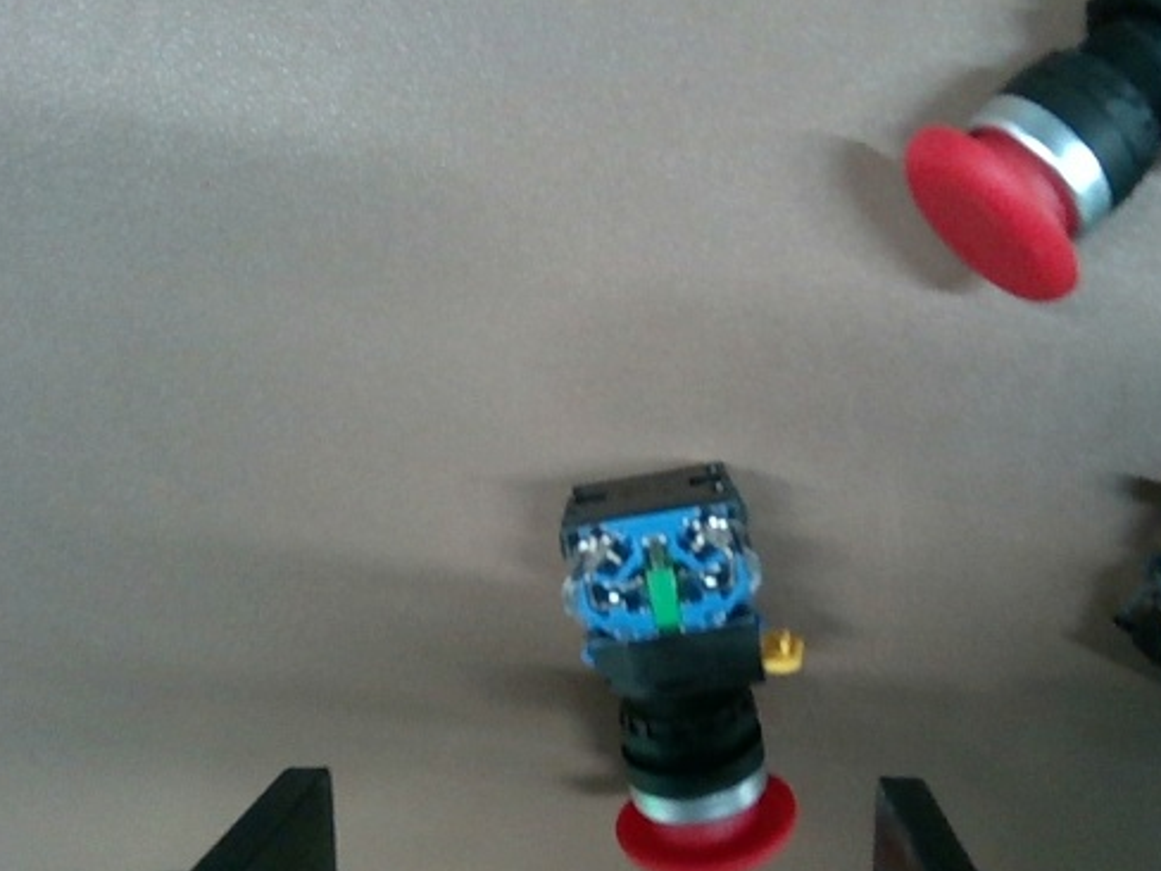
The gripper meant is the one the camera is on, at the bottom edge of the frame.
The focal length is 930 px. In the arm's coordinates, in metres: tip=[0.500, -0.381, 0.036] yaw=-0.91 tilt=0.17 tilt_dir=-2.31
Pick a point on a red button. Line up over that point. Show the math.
Red button: at (679, 667)
Spot straight below the gripper: (612, 702)
Error right in the image ≈ 0.014 m
Error up in the image ≈ 0.023 m
Image right, in the arm's axes = (cos(yaw), sin(yaw)) = (cos(-0.91), sin(-0.91)) = (0.614, -0.790)
Image up, in the arm's axes = (-sin(yaw), cos(yaw)) = (0.790, 0.614)
Move = error right × image right + error up × image up = 0.014 × (0.614, -0.790) + 0.023 × (0.790, 0.614) = (0.027, 0.003) m
Target = tip + move = (0.500, -0.381) + (0.027, 0.003) = (0.527, -0.378) m
Length of the move = √(0.027² + 0.003²) = 0.027 m
Lined up already (within 0.02 m)? 0.027 ≥ 0.02, so no
